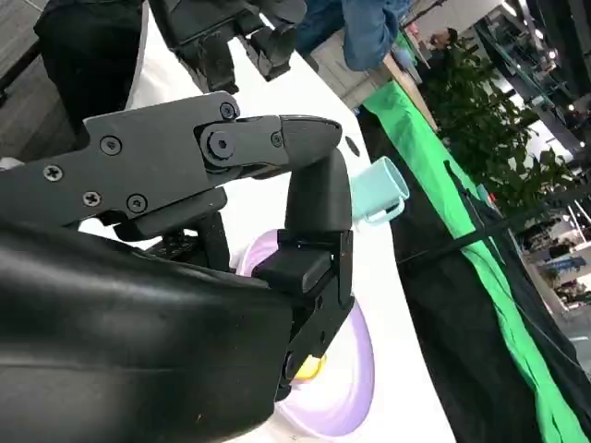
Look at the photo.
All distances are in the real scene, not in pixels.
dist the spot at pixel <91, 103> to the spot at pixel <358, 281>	22.2in.
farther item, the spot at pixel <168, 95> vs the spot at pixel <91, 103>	The spot at pixel <91, 103>.
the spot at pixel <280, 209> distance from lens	14.9in.
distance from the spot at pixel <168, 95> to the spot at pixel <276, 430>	11.5in.
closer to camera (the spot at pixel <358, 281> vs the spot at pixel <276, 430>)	The spot at pixel <276, 430>.
